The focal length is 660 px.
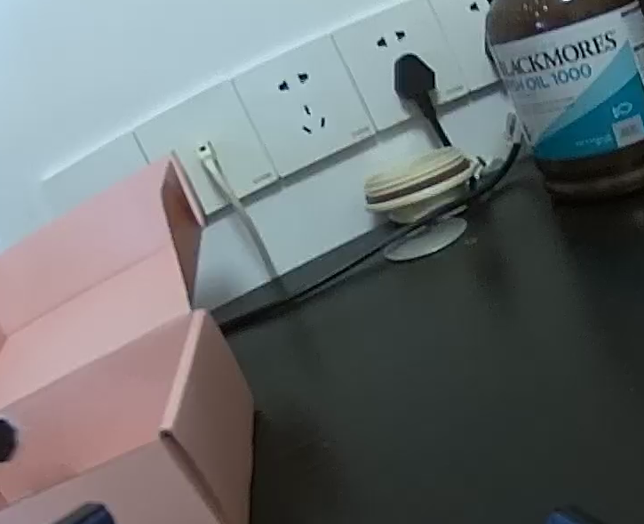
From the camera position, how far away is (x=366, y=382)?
304mm

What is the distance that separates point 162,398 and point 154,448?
123 millimetres

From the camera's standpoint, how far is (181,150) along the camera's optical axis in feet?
1.651

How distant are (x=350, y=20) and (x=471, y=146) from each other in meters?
0.142

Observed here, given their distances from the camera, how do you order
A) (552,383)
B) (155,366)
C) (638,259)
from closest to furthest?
(552,383)
(638,259)
(155,366)

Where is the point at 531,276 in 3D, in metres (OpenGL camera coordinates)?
(0.108, -0.006, -0.329)

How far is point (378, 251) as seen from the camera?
0.453 metres

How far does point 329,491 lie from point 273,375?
0.405 feet

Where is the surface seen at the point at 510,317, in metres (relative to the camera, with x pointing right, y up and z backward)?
(0.089, -0.025, -0.301)

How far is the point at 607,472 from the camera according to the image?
0.183 metres

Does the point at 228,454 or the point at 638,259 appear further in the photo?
the point at 638,259

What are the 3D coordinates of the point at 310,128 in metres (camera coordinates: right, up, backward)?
(-0.009, 0.105, -0.513)

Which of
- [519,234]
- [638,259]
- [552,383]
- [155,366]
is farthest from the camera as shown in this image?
[519,234]

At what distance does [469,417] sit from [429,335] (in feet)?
0.266

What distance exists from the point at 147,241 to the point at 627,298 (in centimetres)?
29.1

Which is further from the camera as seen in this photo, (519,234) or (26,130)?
(26,130)

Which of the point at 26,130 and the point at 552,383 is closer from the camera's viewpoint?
the point at 552,383

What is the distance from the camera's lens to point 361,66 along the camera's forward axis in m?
0.508

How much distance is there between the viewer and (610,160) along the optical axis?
35.3cm

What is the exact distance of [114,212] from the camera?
16.54 inches

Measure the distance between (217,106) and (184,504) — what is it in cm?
35.4

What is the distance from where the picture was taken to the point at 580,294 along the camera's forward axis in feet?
0.946

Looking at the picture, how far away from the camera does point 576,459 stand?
0.637 ft
